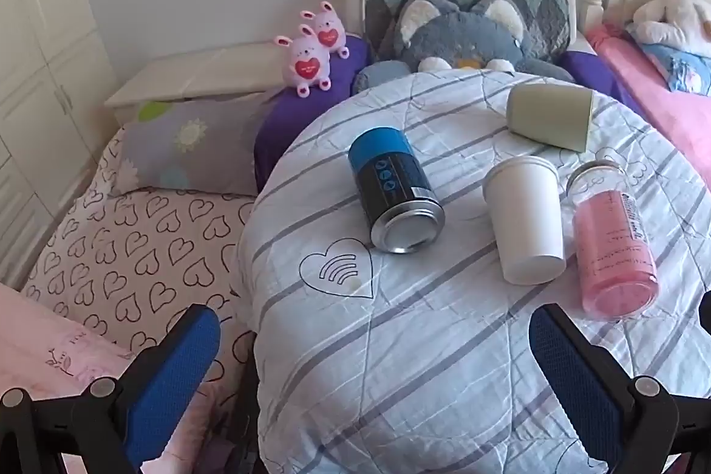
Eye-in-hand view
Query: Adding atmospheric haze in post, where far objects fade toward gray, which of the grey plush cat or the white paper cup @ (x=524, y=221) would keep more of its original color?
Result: The white paper cup
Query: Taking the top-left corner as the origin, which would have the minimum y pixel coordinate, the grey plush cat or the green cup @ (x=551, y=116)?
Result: The grey plush cat
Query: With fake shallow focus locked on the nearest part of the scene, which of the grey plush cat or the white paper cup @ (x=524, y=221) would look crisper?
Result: The white paper cup
